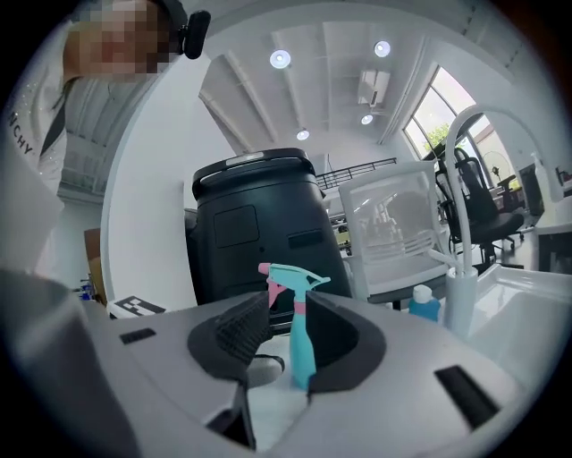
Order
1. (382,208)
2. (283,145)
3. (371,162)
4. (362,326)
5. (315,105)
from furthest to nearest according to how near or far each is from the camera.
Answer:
(283,145) > (371,162) > (315,105) > (382,208) > (362,326)

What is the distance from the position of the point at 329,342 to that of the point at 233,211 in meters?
0.438

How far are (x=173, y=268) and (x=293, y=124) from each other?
6117 mm

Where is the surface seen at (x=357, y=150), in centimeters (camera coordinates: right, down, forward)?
(302.7, -326.9, 488.1)

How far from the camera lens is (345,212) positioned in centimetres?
53.1

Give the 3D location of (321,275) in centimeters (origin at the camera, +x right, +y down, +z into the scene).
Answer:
(11.5, 15.2, 41.3)

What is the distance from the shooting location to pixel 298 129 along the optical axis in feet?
16.135

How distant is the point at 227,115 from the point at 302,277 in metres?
5.780

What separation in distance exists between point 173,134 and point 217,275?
22.09 inches

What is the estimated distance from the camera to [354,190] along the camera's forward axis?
1.595 ft

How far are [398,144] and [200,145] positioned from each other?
6.519 m

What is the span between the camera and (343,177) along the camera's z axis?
17.068 feet

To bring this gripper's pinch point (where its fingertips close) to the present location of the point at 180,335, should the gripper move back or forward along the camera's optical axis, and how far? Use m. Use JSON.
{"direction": "back", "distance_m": 0.065}

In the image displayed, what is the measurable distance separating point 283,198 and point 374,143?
6602 mm

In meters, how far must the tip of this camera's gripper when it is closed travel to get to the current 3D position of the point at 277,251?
0.311

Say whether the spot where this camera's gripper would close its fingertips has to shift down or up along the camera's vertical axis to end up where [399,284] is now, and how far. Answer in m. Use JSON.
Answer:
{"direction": "down", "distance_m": 0.170}

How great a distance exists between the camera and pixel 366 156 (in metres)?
4.805

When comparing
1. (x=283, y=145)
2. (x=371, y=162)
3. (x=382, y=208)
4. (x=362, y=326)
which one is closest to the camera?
(x=362, y=326)

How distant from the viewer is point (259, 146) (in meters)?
5.572

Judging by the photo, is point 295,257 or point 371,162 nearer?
point 295,257

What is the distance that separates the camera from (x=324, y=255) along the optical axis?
430 mm

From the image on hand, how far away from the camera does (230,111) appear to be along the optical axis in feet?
11.829

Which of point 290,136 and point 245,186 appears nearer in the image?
point 245,186

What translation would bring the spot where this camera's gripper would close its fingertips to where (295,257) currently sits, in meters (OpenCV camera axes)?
(0.038, 0.039, 0.310)

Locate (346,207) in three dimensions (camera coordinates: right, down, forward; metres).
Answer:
(0.248, -0.085, 0.520)

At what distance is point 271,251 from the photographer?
16.35 inches

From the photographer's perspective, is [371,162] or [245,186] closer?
[245,186]
